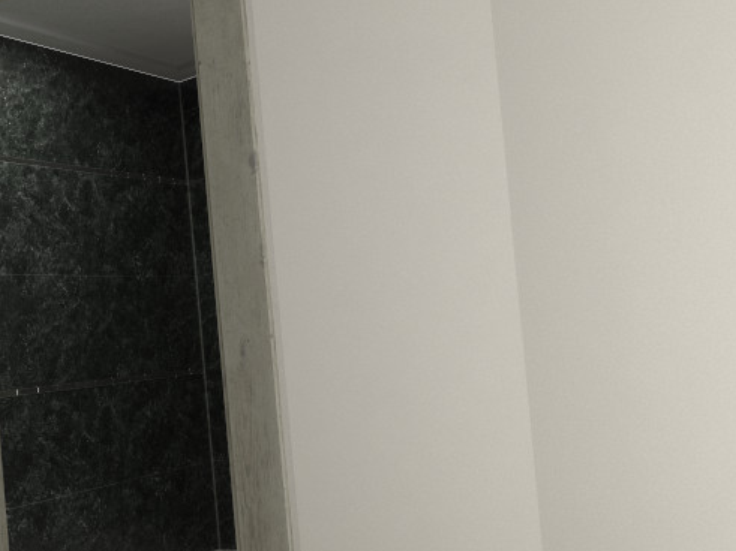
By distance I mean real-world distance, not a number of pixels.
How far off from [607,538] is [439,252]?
93 cm

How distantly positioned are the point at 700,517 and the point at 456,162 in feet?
3.94

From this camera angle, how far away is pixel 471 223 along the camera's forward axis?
3.71 m

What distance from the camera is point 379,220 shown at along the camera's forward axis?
12.6 ft

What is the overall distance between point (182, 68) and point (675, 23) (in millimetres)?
4839

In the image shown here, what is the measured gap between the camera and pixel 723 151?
10.8 ft

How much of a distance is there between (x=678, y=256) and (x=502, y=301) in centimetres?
54

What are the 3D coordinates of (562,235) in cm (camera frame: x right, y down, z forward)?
(53, -11, 357)

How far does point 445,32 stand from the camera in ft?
12.3

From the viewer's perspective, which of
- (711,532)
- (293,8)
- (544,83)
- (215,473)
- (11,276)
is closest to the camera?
(711,532)

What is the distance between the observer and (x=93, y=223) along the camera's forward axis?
7.27m

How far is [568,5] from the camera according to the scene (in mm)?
3550

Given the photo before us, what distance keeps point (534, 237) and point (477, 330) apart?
12.3 inches

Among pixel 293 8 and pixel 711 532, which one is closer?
pixel 711 532

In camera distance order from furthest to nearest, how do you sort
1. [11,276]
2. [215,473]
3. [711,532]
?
[215,473] > [11,276] > [711,532]

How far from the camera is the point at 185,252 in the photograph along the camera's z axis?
803cm

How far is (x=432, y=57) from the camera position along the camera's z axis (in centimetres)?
376

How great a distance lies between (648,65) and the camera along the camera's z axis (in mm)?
3418

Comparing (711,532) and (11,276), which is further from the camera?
(11,276)

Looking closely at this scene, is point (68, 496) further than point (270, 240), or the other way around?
point (68, 496)

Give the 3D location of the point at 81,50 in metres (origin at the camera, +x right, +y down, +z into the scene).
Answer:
(-1.46, -1.18, 7.18)

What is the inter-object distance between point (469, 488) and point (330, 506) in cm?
44

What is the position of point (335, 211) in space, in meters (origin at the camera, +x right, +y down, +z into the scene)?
(-0.09, -0.19, 3.89)
